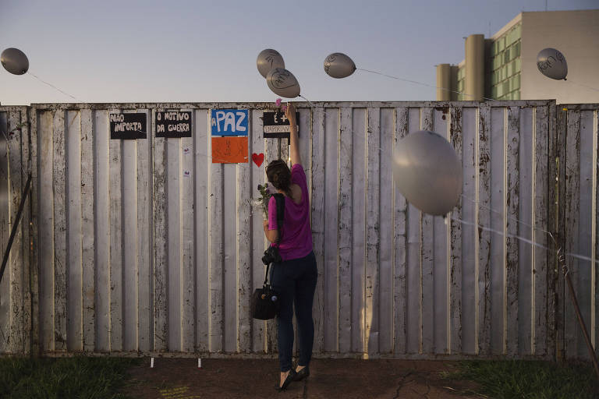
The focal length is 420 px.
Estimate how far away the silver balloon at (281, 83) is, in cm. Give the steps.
Edge pixels: (266, 82), (299, 83)
Physical size ≈ 29.4 cm
Size in the image = sqrt((299 - 266)^2 + (83 - 82)^2) = 33 px
Distance = focal length * physical size / size in the image = 420 * 29.4 / 33 = 374.2 cm
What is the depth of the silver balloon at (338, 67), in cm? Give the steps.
Edge pixels: (323, 65), (355, 65)
Physical size ≈ 35.3 cm
Size in the image = 355 - 323 = 32 px
Distance = focal length * physical size / size in the image = 420 * 35.3 / 32 = 463.3 cm
